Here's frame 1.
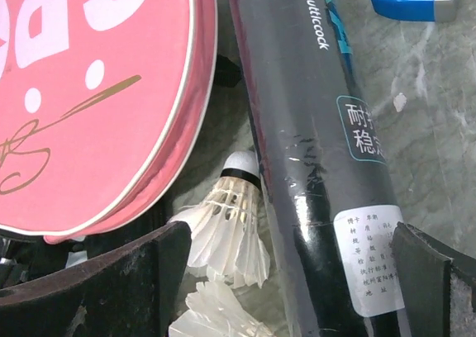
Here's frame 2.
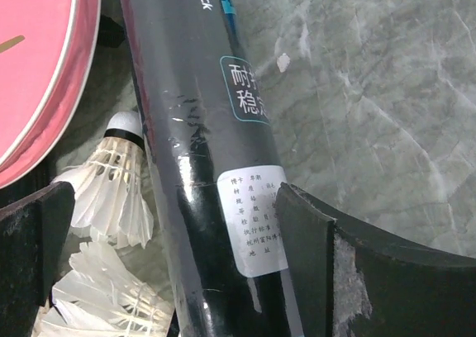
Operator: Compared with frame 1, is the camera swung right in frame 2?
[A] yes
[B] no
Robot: [A] yes
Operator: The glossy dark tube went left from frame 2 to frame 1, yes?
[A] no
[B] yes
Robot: [A] no
